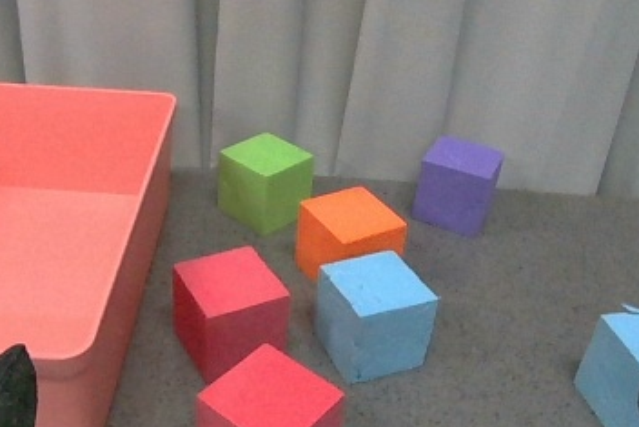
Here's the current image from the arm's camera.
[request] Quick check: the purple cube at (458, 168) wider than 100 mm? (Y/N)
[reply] N
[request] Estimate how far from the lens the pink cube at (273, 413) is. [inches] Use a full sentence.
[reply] The distance from the camera to the pink cube at (273, 413) is 15.3 in.
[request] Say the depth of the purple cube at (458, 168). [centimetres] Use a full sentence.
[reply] The estimated depth of the purple cube at (458, 168) from the camera is 63.4 cm.
